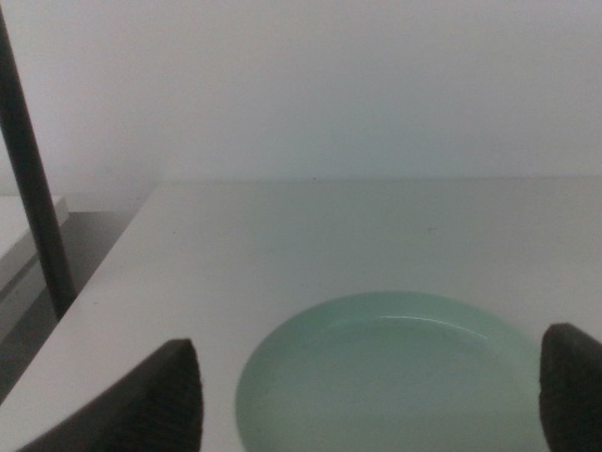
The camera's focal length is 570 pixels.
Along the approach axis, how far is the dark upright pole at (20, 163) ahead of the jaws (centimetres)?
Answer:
28.3 centimetres more.
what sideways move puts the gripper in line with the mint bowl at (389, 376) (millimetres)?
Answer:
Around 15 millimetres right.
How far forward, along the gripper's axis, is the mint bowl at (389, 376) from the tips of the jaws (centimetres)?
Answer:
Around 19.9 centimetres to go.
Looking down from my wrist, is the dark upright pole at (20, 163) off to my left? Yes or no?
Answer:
Yes.
